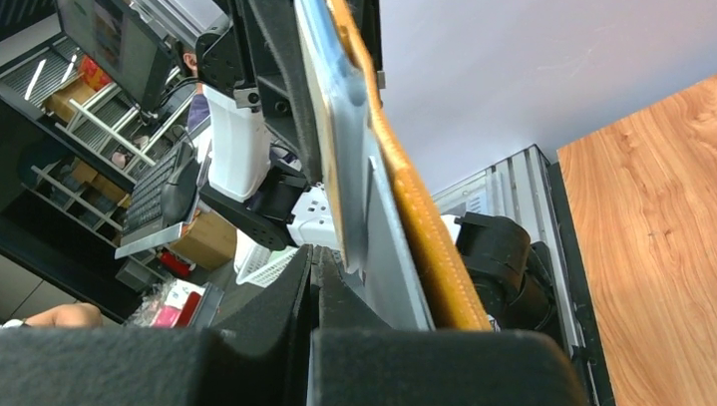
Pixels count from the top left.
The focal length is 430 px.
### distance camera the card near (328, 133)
0.111 m.

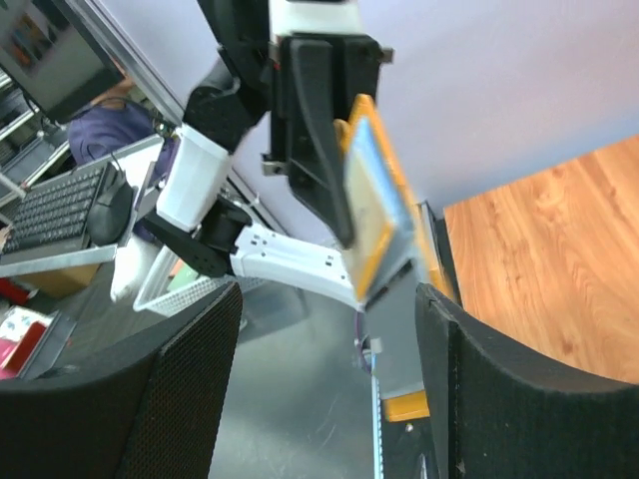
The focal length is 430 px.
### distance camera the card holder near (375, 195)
0.211 m.

